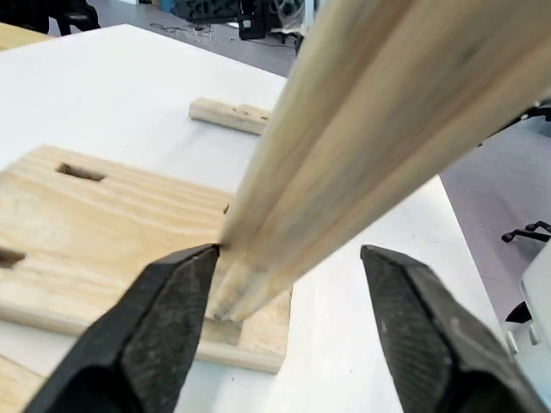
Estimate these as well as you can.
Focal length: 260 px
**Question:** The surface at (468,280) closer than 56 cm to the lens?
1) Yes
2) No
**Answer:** 1

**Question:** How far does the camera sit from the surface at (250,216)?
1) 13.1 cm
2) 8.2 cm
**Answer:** 2

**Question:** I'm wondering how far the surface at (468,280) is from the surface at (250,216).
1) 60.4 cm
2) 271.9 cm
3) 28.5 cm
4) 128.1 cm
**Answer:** 3

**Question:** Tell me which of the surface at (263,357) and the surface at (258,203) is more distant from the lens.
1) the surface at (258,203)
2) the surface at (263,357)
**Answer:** 2

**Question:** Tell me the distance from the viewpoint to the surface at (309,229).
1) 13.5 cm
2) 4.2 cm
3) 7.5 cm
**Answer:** 3

